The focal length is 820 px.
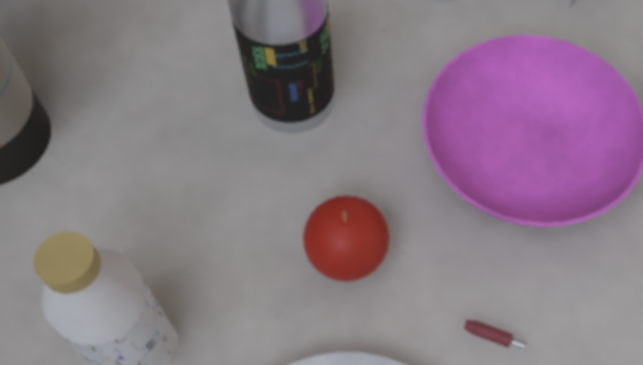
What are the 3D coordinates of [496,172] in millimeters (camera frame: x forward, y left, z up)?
(622, -135, 8)

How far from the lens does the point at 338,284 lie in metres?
0.589

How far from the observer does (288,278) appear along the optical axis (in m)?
0.594

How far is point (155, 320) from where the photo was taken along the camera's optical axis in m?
0.519

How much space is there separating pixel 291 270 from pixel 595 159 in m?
0.247

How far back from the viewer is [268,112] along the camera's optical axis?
63.7 cm

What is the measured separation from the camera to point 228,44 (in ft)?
2.308

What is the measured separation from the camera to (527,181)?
61.6 cm

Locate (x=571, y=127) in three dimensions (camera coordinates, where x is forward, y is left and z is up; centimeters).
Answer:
(63.6, -19.9, 4.4)

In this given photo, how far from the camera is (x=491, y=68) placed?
0.640 metres

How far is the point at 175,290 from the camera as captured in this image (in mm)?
596

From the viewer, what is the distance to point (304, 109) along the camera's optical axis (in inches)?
24.80

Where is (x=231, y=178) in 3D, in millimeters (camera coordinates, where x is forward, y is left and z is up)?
(638, 67, 3)
